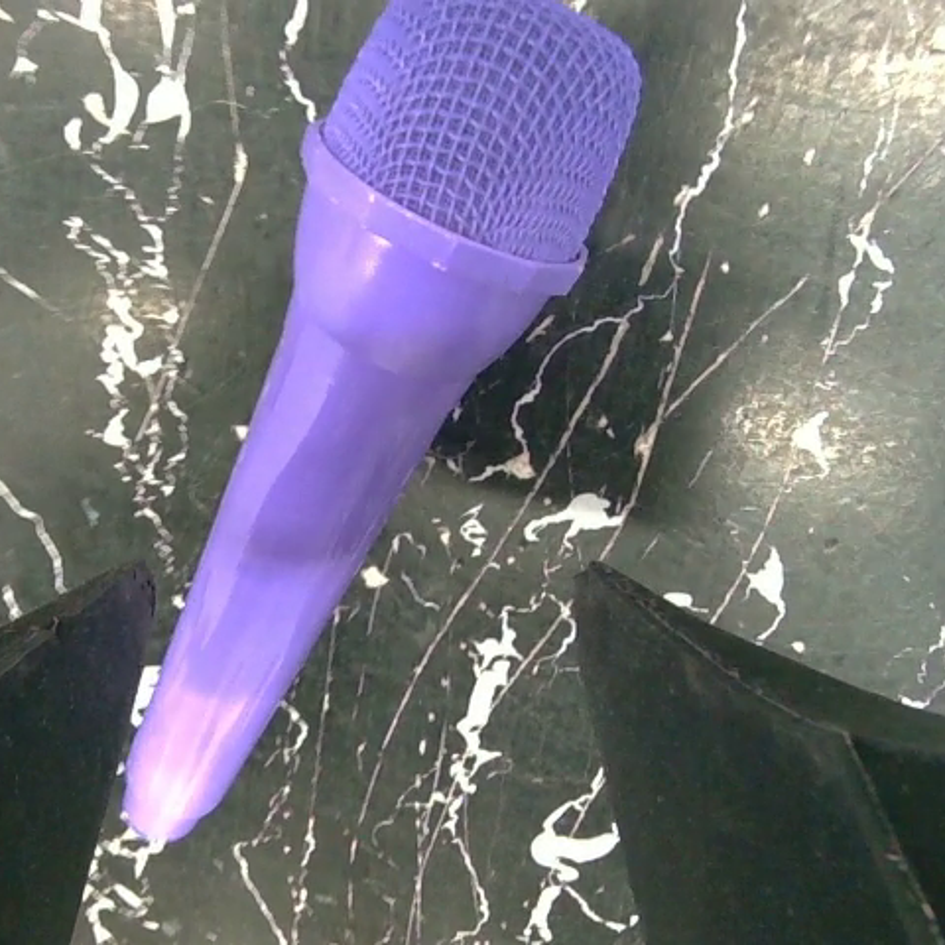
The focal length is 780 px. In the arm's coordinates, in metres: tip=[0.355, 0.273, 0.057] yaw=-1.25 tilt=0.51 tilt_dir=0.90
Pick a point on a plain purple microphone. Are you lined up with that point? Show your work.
Plain purple microphone: pixel (465, 152)
Going straight down, the gripper lands at: (381, 545)
Offset right in the picture ≈ 0.017 m
Offset up in the picture ≈ 0.077 m
Picture right, in the arm's axes = (cos(yaw), sin(yaw)) = (cos(-1.25), sin(-1.25)) = (0.315, -0.949)
Picture up, in the arm's axes = (-sin(yaw), cos(yaw)) = (0.949, 0.315)
Move = offset right × picture right + offset up × picture up = 0.017 × (0.315, -0.949) + 0.077 × (0.949, 0.315) = (0.078, 0.008) m
Target = tip + move = (0.355, 0.273) + (0.078, 0.008) = (0.433, 0.281) m
Length of the move = √(0.078² + 0.008²) = 0.078 m
Lined up (within 0.02 m)? 0.078 ≥ 0.02, so no
